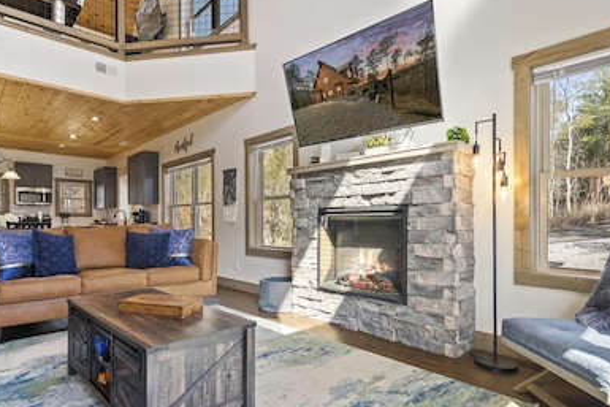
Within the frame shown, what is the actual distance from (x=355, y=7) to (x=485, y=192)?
220 cm

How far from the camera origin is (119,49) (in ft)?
15.2

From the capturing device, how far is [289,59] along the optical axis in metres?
4.52

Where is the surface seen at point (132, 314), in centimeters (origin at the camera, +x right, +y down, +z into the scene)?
(-91, 58, 188)

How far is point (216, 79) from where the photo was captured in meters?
4.79

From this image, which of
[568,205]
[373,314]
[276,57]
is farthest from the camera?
[276,57]

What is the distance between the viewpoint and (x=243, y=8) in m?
5.08

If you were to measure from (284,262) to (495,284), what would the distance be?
2440 millimetres

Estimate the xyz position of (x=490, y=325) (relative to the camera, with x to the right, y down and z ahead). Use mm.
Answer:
(1330, 907, 2881)

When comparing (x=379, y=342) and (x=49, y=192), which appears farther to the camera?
(x=49, y=192)

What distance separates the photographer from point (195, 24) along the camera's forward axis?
5424 mm

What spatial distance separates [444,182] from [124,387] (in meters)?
2.40

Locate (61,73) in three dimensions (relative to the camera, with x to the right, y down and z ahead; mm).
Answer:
(-2780, -1454, 4149)

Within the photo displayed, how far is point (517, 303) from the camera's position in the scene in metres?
2.77

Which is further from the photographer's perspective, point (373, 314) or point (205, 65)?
point (205, 65)

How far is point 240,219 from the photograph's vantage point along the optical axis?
523 centimetres

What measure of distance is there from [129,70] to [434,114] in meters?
3.76

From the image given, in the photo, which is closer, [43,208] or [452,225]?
[452,225]

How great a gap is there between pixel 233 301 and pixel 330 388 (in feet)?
8.20

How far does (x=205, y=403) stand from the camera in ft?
5.35

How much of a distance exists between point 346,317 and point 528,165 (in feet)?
6.05

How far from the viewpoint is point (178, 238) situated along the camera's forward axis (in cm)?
414

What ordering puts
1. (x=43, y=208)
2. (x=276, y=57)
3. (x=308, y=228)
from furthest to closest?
(x=43, y=208)
(x=276, y=57)
(x=308, y=228)
